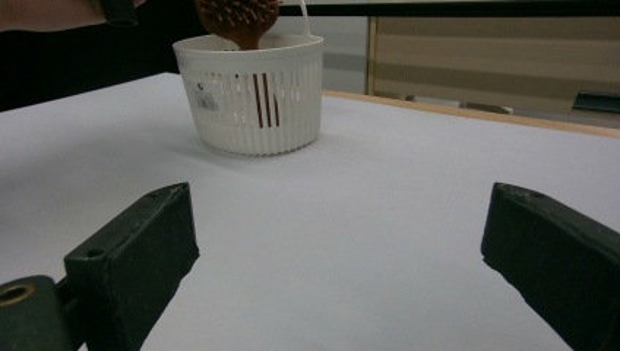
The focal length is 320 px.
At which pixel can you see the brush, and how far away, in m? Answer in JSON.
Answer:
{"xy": [239, 18], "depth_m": 0.312}

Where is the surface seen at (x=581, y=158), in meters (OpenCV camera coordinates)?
(0.250, -0.015, 0.290)

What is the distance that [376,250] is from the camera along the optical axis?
0.655 ft

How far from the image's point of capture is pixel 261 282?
7.12 inches

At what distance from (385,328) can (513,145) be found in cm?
25.9

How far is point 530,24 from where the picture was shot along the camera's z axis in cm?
109.9

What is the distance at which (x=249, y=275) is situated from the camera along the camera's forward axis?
186 mm

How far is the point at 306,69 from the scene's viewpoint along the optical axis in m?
0.29

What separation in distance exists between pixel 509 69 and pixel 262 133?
126.4 centimetres

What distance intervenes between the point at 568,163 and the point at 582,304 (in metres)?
0.28

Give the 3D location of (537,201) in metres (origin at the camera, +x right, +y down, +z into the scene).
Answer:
(0.059, 0.007, 0.081)

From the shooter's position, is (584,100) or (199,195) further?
(584,100)

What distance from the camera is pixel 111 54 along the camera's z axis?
78.8 cm

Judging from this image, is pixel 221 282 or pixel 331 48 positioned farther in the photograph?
pixel 331 48

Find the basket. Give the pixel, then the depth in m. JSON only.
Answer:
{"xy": [252, 94], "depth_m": 0.287}

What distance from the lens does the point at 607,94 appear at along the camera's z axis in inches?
42.70

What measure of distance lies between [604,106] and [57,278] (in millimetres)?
1524

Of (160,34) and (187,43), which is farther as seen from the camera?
(160,34)

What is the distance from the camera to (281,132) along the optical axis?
1.020ft
